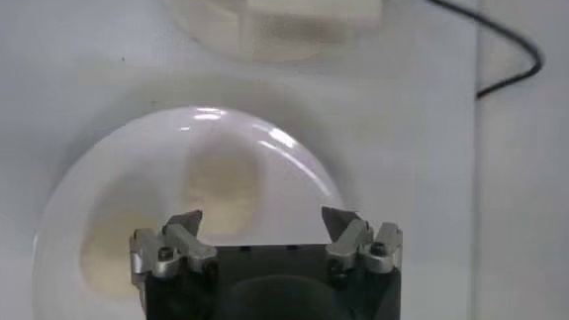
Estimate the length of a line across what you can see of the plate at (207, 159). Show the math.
Physical span: about 28.1 cm
Edges: (33, 265), (305, 149)
Span in pixels = sqrt((305 - 33)^2 + (265 - 149)^2) = 296 px
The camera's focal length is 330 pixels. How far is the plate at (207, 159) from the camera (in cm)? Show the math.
Distance = focal length * physical span / span in pixels = 330 * 28.1 / 296 = 31.3 cm
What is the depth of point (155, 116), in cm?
32.7
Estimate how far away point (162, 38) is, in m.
0.367
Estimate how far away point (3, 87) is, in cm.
33.8
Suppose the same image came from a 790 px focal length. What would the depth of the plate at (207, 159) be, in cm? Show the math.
Distance = focal length * physical span / span in pixels = 790 * 28.1 / 296 = 75.0 cm
